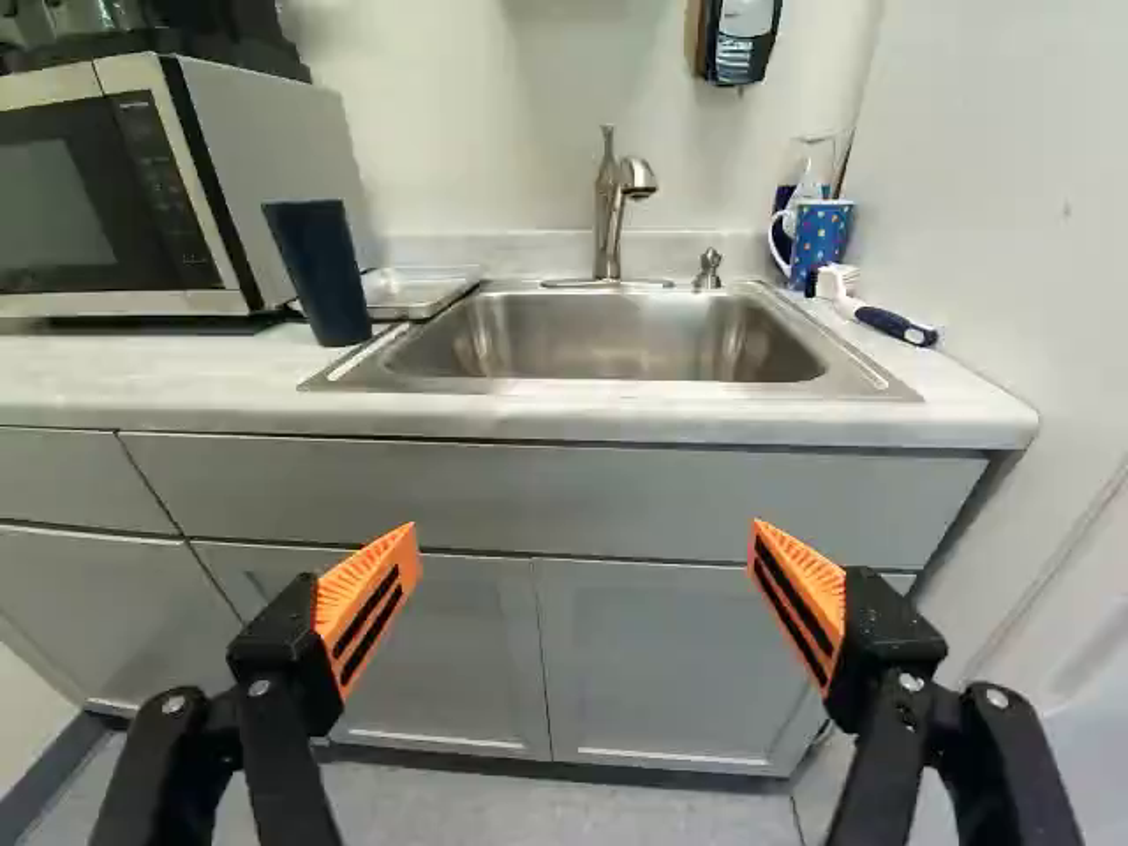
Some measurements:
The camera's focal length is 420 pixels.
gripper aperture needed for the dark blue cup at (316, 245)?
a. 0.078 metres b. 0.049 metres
a
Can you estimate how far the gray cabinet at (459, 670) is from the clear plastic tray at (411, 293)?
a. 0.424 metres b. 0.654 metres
b
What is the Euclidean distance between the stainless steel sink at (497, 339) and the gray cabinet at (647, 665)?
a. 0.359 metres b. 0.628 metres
b
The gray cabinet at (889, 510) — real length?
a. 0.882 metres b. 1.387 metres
a
